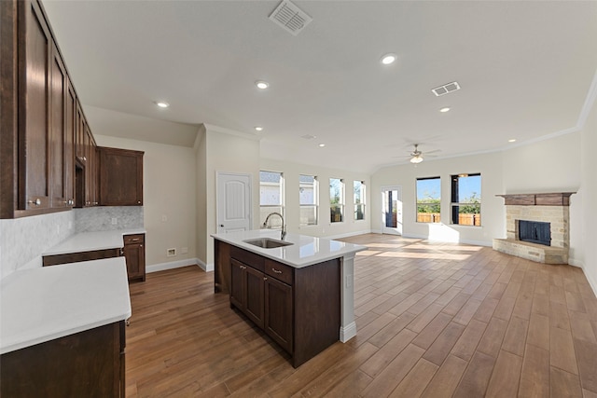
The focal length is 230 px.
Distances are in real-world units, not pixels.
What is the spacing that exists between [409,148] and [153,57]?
6.02 meters

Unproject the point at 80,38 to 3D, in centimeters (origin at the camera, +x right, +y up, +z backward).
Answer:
(-197, 145, -204)

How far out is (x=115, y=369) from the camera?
1069 mm

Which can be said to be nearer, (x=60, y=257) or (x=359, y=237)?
(x=60, y=257)

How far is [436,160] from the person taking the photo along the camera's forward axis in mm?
7582

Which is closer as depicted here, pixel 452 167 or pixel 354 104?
pixel 354 104

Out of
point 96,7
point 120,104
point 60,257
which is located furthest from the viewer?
point 120,104

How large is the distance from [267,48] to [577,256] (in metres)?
7.03

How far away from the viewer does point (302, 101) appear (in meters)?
3.34

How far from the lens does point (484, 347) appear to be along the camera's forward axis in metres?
2.15

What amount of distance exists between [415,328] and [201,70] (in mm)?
3725

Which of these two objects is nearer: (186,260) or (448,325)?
(448,325)

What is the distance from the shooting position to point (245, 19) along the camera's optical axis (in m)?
1.84

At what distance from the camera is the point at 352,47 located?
2.14 meters

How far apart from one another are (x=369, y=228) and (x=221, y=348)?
8.33 metres

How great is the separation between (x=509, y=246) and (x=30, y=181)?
8.03m

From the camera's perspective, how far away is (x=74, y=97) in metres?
2.00

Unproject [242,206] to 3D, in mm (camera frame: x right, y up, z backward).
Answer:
(-1209, -163, -4910)

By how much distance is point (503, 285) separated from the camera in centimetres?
364

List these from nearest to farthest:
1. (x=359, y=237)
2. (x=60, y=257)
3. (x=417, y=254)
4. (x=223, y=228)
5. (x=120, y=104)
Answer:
1. (x=60, y=257)
2. (x=120, y=104)
3. (x=223, y=228)
4. (x=417, y=254)
5. (x=359, y=237)

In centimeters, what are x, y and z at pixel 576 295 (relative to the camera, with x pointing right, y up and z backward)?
(398, -139, -322)

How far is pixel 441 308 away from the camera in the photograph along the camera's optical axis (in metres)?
2.91

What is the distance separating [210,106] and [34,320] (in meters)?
3.21
